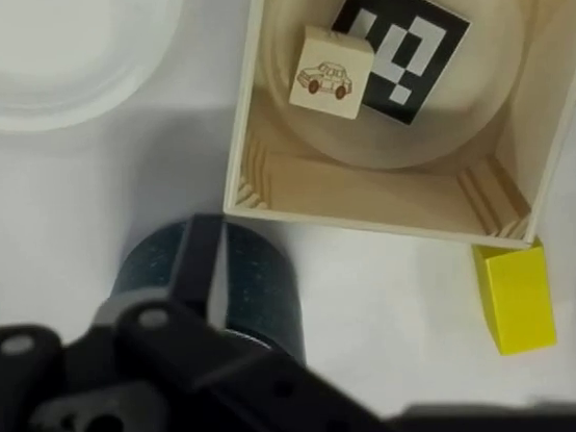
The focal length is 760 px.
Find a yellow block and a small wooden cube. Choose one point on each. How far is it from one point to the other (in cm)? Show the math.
Yellow block: pixel (519, 298), depth: about 37.7 cm
Small wooden cube: pixel (332, 75), depth: about 31.5 cm
Gap across the image: about 14.2 cm
Depth gap = 37.7 - 31.5 = 6.2 cm
Distance = sqrt(gap across the image^2 + depth gap^2) = sqrt(14.2^2 + 6.2^2) = 15.5 cm
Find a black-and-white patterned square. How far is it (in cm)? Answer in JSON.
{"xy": [420, 53], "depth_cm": 33.9}
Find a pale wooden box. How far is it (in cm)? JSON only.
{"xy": [385, 221], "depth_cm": 32.6}
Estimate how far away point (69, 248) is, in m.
0.385
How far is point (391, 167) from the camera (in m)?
0.363
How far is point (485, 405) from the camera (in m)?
0.436
